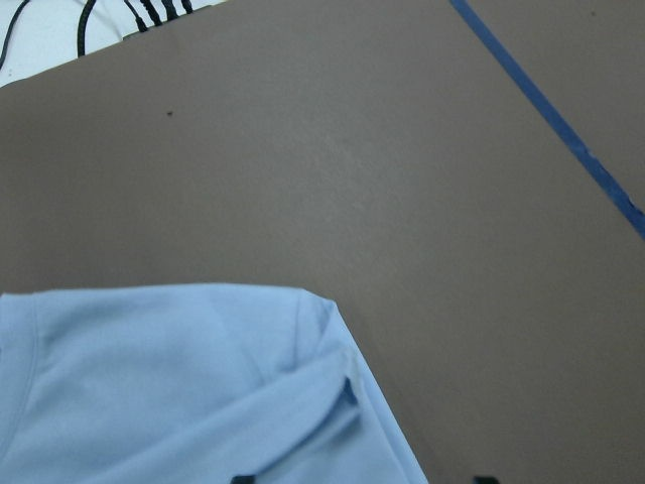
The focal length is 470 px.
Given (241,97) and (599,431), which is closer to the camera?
(599,431)

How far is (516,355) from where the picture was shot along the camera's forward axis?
9.26 inches

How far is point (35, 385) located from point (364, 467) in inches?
6.78

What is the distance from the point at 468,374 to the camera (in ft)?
0.76

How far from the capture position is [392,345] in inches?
9.45

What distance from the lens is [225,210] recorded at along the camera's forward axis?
0.907ft

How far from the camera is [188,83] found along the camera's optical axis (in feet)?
1.04

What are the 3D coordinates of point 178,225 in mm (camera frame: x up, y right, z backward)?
(9, -85, -274)

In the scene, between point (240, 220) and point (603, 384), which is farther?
point (240, 220)

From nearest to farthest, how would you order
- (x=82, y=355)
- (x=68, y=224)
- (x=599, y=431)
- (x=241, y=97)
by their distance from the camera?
(x=599, y=431)
(x=82, y=355)
(x=68, y=224)
(x=241, y=97)

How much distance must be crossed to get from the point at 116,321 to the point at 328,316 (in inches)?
4.51

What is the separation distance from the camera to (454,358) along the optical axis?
236 mm

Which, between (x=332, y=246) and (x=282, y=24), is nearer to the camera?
(x=332, y=246)

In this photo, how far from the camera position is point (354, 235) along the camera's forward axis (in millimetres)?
266

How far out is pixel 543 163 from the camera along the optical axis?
0.28m

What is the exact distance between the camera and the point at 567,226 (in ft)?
0.86

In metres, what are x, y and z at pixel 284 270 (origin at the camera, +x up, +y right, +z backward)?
(-0.017, -0.022, -0.259)

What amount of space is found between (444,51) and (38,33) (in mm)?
373

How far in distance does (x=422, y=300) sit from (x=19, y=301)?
0.730 ft

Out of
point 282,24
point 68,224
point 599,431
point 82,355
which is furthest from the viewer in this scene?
point 282,24

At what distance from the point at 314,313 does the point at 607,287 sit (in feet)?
0.51

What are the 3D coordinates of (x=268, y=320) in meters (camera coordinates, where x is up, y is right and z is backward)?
(-0.042, -0.029, -0.248)
